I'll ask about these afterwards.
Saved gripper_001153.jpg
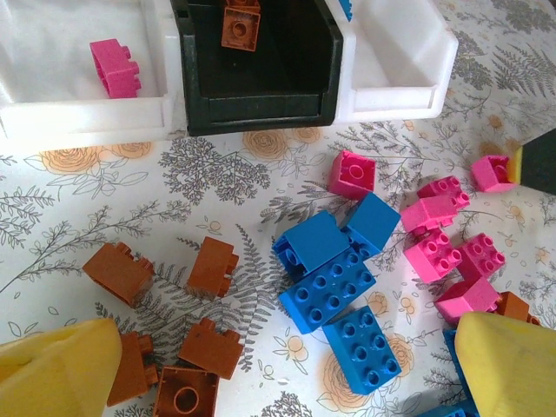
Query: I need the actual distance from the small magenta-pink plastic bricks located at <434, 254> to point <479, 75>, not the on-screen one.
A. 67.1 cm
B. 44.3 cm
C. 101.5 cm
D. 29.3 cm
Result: D.
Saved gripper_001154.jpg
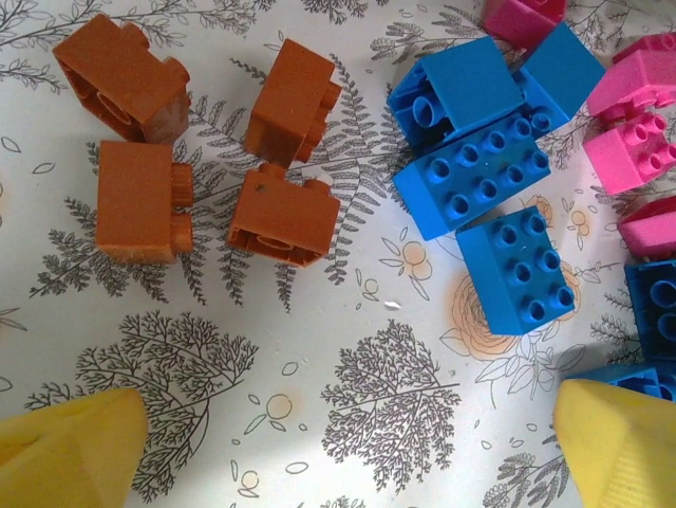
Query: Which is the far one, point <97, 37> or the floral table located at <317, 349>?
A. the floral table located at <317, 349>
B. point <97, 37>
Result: A.
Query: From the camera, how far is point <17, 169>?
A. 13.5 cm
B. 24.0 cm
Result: A.
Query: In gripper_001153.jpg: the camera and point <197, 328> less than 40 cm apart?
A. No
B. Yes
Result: B.
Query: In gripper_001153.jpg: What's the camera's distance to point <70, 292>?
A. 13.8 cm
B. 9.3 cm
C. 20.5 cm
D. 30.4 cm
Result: C.
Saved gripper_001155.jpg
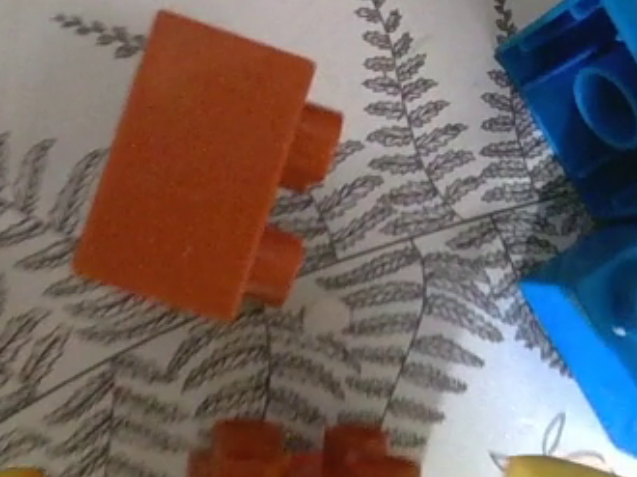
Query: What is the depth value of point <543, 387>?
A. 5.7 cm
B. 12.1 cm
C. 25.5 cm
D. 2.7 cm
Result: B.
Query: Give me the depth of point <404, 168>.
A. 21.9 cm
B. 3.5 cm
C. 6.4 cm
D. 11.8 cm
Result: D.
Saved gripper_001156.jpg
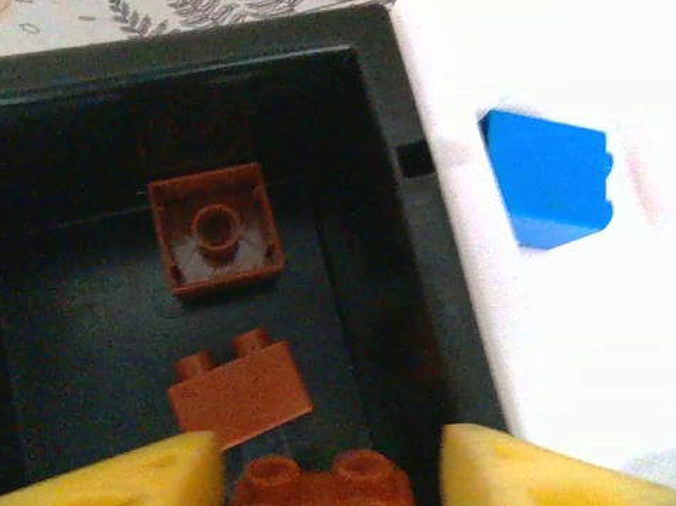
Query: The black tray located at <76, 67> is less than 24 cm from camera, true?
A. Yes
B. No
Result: A.
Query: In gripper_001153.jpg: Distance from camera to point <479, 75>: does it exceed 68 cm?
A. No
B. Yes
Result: A.
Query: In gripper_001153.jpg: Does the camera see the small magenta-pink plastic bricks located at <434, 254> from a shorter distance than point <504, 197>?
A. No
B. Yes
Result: B.
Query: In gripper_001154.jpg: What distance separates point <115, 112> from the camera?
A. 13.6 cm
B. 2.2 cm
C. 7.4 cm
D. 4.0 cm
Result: A.
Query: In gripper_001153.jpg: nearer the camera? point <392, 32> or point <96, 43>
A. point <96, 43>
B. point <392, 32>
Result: A.
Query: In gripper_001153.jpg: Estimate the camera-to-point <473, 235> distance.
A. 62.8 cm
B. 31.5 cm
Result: B.
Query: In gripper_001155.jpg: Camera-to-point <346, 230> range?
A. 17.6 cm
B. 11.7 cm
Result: B.
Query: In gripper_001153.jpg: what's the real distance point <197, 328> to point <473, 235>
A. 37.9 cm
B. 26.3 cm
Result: B.
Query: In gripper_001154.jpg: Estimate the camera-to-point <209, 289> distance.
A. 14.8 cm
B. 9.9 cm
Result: A.
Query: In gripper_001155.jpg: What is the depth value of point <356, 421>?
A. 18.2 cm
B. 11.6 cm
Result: B.
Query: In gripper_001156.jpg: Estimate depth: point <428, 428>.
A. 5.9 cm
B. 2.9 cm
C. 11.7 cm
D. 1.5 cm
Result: C.
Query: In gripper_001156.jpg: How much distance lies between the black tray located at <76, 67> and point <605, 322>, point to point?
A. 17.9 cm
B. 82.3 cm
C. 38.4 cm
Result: A.
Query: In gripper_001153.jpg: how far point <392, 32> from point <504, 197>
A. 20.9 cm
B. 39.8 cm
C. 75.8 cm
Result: A.
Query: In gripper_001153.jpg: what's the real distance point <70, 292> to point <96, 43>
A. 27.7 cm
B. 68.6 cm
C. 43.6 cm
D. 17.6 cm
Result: D.
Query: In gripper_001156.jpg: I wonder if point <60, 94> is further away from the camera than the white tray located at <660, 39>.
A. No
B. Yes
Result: A.
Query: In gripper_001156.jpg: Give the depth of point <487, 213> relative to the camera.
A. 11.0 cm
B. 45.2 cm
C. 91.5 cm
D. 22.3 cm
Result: A.
